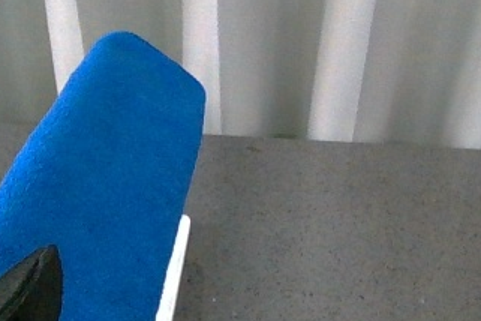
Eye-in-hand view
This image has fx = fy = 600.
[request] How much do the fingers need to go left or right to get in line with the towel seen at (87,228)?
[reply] 8.9 centimeters to the left
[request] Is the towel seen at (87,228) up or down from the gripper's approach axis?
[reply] down
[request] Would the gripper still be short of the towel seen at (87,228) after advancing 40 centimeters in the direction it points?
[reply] no
